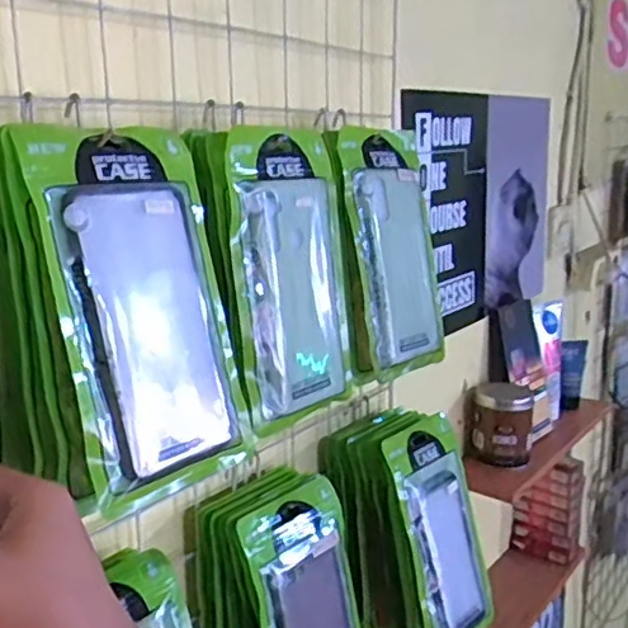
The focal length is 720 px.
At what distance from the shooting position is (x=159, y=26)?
1.599 feet

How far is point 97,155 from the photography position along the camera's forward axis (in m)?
0.395

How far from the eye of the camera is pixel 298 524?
0.583 m

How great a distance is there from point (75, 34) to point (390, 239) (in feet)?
0.927

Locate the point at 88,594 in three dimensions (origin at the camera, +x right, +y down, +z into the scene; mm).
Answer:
(-98, 122, 316)

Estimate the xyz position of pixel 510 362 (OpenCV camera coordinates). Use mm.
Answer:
(278, 68, 1013)

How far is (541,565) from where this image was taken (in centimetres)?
114.0

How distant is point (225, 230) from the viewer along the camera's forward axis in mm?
476

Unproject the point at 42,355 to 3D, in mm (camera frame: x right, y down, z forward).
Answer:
(-144, 22, 383)

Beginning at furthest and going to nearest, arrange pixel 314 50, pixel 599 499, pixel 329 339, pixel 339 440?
pixel 599 499 > pixel 339 440 > pixel 314 50 > pixel 329 339

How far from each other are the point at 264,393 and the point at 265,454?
0.581 feet

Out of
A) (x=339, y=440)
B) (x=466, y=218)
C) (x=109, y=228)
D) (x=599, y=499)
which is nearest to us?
(x=109, y=228)

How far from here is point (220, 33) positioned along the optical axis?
52.8 centimetres

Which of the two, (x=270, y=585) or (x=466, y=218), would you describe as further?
(x=466, y=218)

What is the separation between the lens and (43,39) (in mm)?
440

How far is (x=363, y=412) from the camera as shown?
29.59 inches

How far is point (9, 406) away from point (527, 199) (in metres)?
0.787

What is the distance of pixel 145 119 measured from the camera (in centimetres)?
49.7

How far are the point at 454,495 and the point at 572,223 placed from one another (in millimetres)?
592

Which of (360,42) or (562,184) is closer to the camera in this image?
(360,42)

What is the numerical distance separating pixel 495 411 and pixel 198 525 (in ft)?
1.629

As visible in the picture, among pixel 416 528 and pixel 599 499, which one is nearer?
pixel 416 528

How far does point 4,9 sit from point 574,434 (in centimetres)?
103.4
